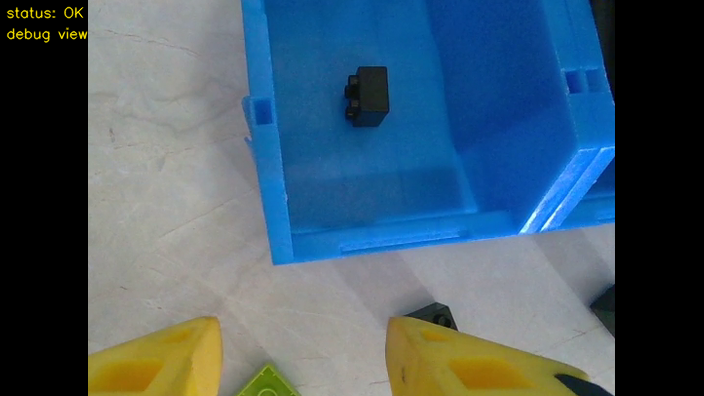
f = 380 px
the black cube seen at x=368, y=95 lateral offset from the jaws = right by 4.4 cm
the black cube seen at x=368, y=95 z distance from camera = 25.0 cm
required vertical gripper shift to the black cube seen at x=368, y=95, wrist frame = up by 2.0 cm
